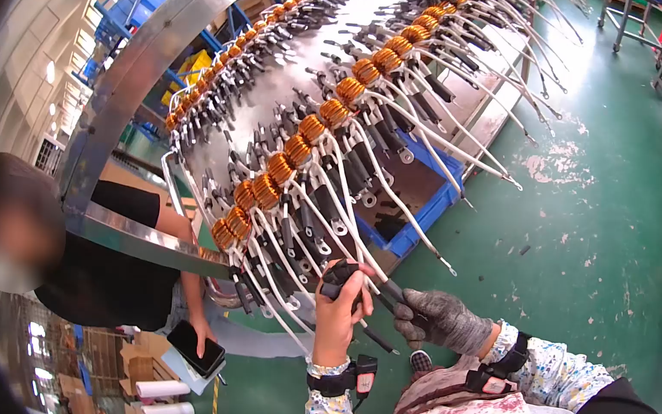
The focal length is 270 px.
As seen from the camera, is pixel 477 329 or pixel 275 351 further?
pixel 275 351

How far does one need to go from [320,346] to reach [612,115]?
7.041 ft

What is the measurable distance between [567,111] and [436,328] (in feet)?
5.826

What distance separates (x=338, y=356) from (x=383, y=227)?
1.813 feet

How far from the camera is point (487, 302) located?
1.033 meters

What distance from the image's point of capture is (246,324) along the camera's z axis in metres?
1.319

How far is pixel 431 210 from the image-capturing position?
639mm

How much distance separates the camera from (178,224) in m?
0.587

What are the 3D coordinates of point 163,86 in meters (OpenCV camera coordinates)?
(-1.610, -1.067, 1.921)

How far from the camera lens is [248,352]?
94.7 cm

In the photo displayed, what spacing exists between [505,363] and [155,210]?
0.670 metres

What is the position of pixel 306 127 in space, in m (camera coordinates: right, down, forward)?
(-0.048, -0.146, 0.473)

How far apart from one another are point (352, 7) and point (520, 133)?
1155 mm

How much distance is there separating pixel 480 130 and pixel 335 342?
4.241 ft

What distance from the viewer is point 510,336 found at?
0.798ft

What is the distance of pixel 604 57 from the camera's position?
1.063 meters

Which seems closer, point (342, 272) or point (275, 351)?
point (342, 272)

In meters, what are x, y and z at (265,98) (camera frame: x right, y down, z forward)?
(-0.204, -0.318, 0.733)

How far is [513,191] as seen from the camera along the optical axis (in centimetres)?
110.8

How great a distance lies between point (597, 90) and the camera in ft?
3.538
